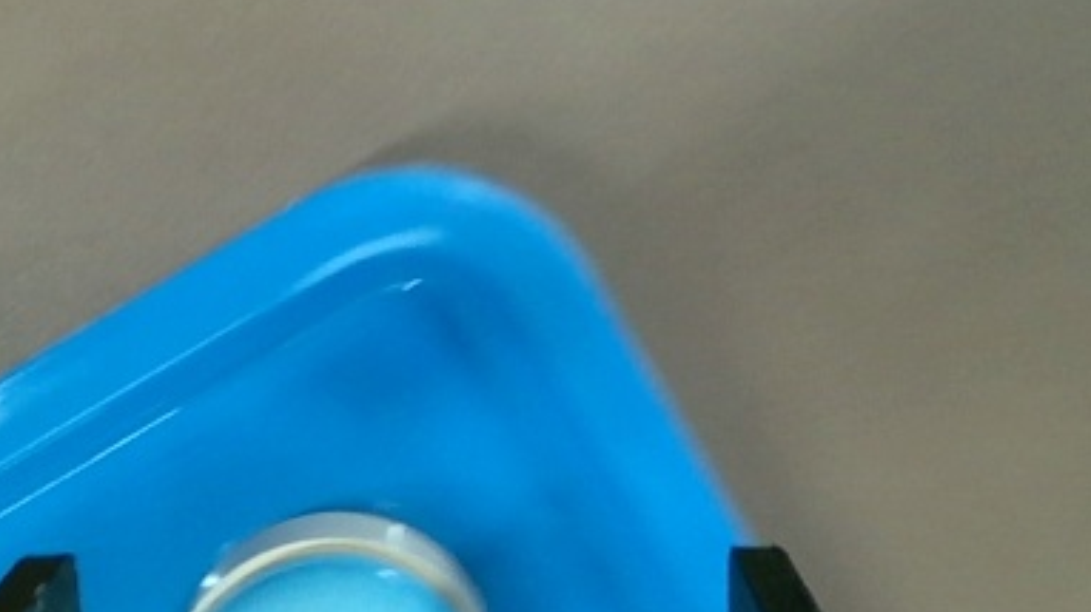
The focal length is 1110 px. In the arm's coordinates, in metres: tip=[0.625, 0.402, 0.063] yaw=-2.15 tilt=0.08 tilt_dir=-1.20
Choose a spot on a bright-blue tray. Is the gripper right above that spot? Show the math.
Bright-blue tray: at (403, 351)
Going straight down, the gripper lands at: (407, 445)
Gap right in the image ≈ 0.000 m
Gap up in the image ≈ 0.019 m
Image right, in the arm's axes = (cos(yaw), sin(yaw)) = (cos(-2.15), sin(-2.15)) = (-0.547, -0.837)
Image up, in the arm's axes = (-sin(yaw), cos(yaw)) = (0.837, -0.547)
Move = gap right × image right + gap up × image up = 0.000 × (-0.547, -0.837) + 0.019 × (0.837, -0.547) = (0.016, -0.010) m
Goal = tip + move = (0.625, 0.402) + (0.016, -0.010) = (0.641, 0.392) m
Distance to move = √(0.016² + (-0.010)²) = 0.019 m
Lined up (within 0.02 m)? 0.019 < 0.02, so yes
